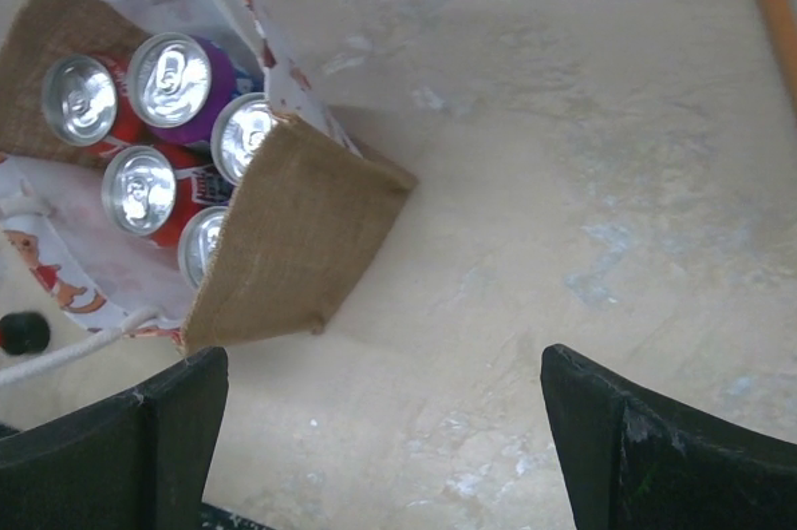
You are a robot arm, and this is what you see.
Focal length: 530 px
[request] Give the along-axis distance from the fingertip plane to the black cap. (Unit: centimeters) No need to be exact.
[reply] approx. 19 centimeters
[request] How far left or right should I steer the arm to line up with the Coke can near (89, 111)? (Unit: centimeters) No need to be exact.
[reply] 18 centimeters to the left
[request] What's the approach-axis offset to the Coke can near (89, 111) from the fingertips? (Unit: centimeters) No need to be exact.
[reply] approx. 21 centimeters
